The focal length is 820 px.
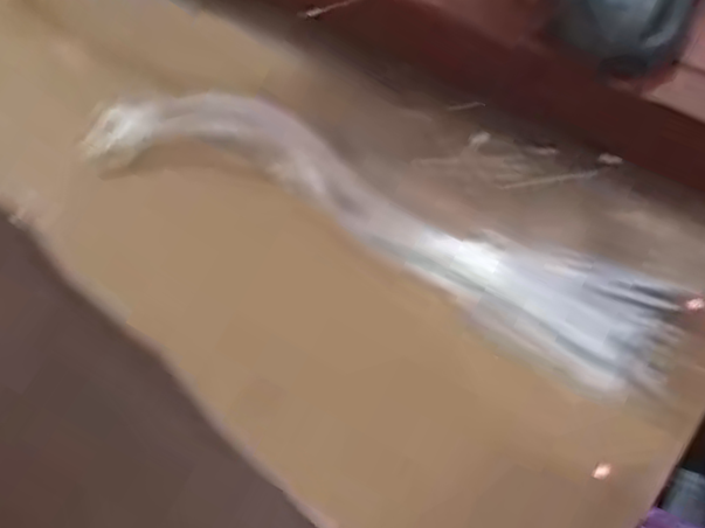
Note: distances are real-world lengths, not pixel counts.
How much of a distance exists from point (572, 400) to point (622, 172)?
0.172 meters

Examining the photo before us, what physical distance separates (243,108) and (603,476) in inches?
13.31

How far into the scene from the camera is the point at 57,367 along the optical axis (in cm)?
57.3

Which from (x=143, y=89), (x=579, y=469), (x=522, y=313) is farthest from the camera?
(x=143, y=89)

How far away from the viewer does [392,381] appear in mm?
453

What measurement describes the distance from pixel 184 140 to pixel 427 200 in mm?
176

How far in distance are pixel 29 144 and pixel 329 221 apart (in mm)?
242

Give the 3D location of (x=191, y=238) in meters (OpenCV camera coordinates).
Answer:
(-0.108, -0.017, 0.547)

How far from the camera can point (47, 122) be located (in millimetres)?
614

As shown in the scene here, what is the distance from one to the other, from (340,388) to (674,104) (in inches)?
10.25

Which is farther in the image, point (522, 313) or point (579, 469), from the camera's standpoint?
point (522, 313)

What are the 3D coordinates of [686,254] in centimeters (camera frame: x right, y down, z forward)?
(20.4, -0.6, 49.2)

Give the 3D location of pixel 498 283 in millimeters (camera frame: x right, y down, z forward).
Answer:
(87, 11, 482)

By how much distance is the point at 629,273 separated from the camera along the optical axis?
481 millimetres

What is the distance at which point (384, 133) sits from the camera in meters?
0.567

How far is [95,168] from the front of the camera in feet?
1.940

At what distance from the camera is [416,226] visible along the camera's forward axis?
0.516 meters

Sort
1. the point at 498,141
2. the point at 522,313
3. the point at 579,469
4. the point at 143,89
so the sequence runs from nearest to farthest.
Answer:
the point at 579,469, the point at 522,313, the point at 498,141, the point at 143,89

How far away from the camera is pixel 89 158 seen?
0.586 metres

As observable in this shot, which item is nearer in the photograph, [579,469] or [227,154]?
[579,469]

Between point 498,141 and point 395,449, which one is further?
point 498,141

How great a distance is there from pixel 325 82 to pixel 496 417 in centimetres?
27.5

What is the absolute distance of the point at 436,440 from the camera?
0.434 meters
